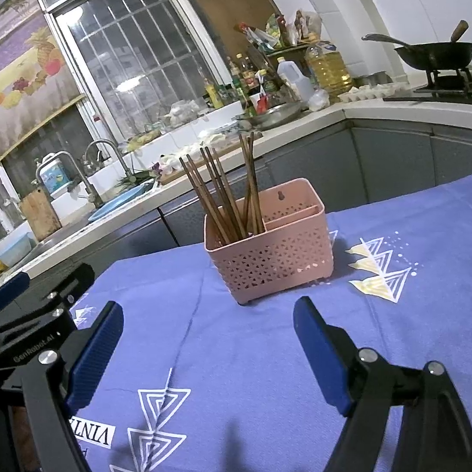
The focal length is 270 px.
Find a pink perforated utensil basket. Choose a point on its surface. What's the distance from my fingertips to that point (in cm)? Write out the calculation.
Where the fingertips would meet: at (209, 308), depth ≈ 12.9 cm
Pink perforated utensil basket: at (292, 254), depth ≈ 33.1 cm
Ahead = object depth - fingertip depth = 33.1 - 12.9 = 20.2 cm
Right of the fingertips ≈ 10.9 cm
Down from the fingertips ≈ -1.2 cm
Straight-line distance = sqrt(ahead^2 + right^2 + down^2) = sqrt(20.2^2 + 10.9^2 + (-1.2)^2) = 23.0 cm
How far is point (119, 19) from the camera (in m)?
1.16
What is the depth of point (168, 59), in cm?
131.2
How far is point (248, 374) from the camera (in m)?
0.28
